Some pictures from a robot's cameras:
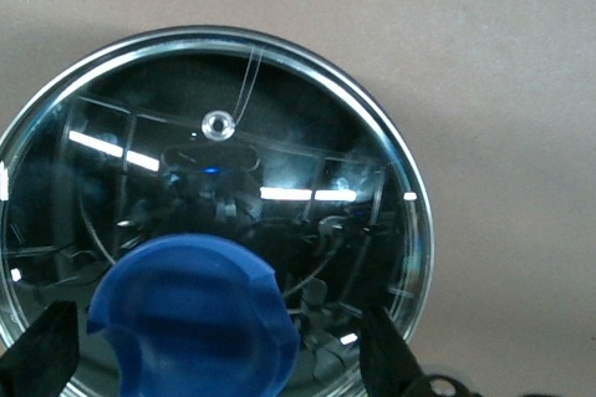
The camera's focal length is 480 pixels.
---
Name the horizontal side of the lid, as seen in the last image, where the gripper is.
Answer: Right.
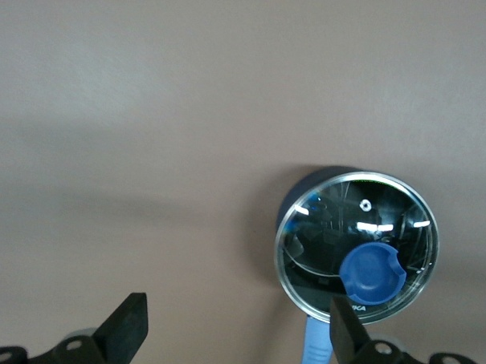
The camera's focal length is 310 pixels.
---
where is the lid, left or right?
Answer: Right.
